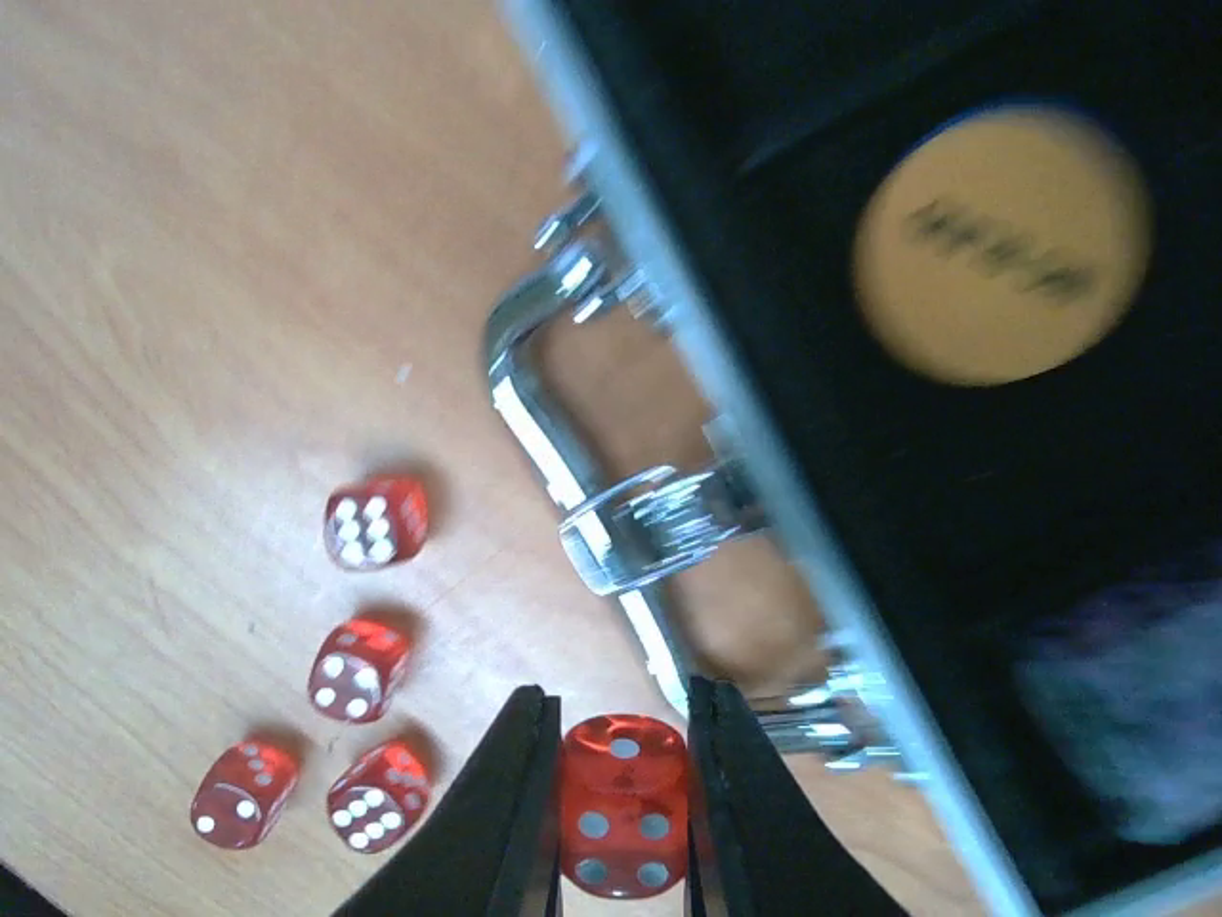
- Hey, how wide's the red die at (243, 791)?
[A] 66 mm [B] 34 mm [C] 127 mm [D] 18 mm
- [D] 18 mm
